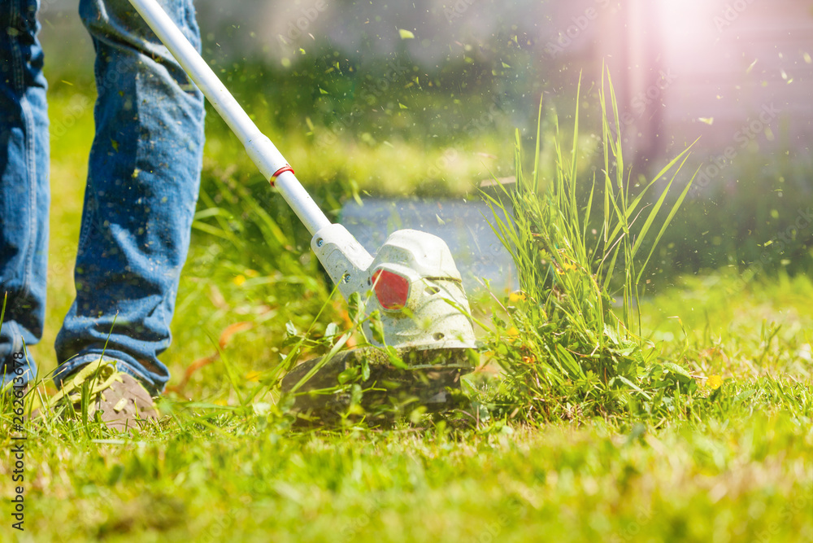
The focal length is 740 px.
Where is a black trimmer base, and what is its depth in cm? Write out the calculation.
Location: (378, 383)
Edges: (284, 392), (472, 370)
Apparent size = √((472 − 284)² + (392 − 370)²) = 189 px
Real size ≈ 22.2 cm
Depth = focal length × real size / apparent size = 740 × 22.2 / 189 = 86.9 cm
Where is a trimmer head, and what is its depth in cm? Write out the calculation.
Location: (402, 286)
Edges: (317, 233), (473, 334)
Apparent size = √((473 − 317)² + (334 − 233)²) = 186 px
Real size ≈ 22.2 cm
Depth = focal length × real size / apparent size = 740 × 22.2 / 186 = 88.3 cm
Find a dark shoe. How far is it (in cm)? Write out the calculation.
Location: (106, 396)
Edges: (62, 384), (157, 410)
Apparent size = √((157 − 62)² + (410 − 384)²) = 98 px
Real size ≈ 13.4 cm
Depth = focal length × real size / apparent size = 740 × 13.4 / 98 = 101.2 cm
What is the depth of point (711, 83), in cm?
120.8
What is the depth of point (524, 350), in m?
0.954
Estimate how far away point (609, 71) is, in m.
1.078
